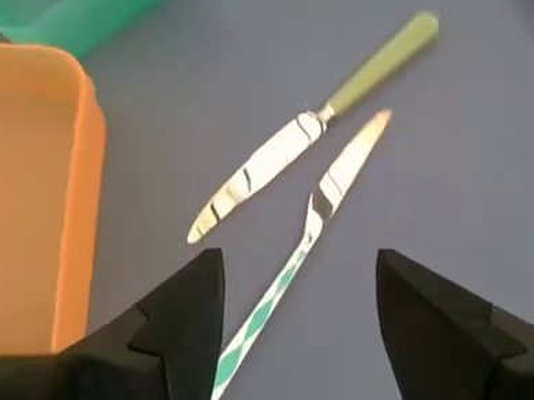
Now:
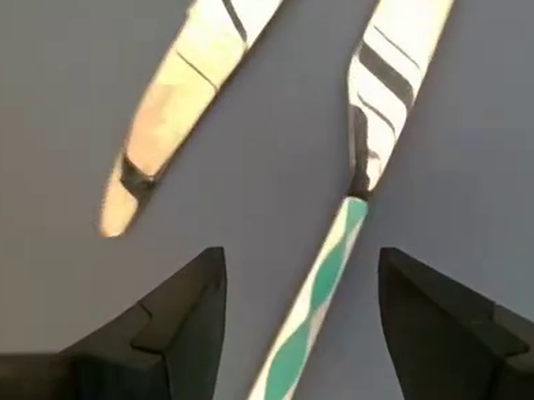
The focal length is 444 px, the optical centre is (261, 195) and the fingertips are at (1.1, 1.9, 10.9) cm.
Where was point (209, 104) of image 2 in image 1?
[233, 209]
